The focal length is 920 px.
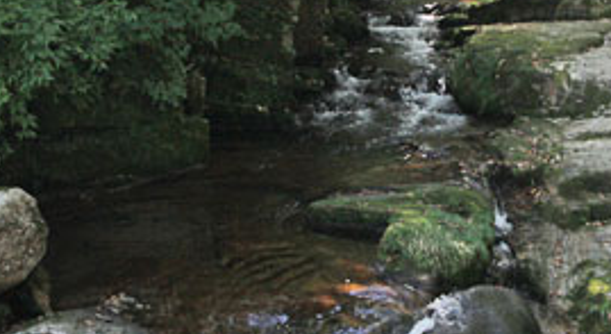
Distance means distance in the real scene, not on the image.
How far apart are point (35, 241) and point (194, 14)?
3032 millimetres

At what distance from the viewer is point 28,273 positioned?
22.6 ft

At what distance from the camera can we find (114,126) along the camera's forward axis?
367 inches

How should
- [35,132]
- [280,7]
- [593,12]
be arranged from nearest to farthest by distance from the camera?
[35,132] → [280,7] → [593,12]

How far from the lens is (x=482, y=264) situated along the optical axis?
7664mm

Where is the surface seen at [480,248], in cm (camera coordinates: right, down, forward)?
(147, 69, 769)

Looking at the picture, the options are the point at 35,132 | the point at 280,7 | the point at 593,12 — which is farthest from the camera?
the point at 593,12

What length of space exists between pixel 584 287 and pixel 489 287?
88 cm

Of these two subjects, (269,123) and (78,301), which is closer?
(78,301)

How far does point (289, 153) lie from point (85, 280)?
3.35m

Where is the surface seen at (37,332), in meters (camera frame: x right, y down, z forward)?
(-1.82, 1.13, 6.55)

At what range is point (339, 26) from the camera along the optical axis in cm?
1349

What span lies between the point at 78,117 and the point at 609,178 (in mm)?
5121

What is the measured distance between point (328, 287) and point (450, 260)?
1.03 m

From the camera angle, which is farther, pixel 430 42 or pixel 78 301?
pixel 430 42

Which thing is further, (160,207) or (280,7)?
(280,7)

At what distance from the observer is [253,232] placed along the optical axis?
8344 millimetres

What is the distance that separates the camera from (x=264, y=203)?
29.5 feet

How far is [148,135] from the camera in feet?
31.2

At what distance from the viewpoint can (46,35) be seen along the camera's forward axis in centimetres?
725

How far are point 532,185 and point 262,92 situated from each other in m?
3.39

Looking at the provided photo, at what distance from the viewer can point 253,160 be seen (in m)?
10.2

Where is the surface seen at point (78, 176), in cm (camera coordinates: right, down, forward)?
(-219, 9, 922)
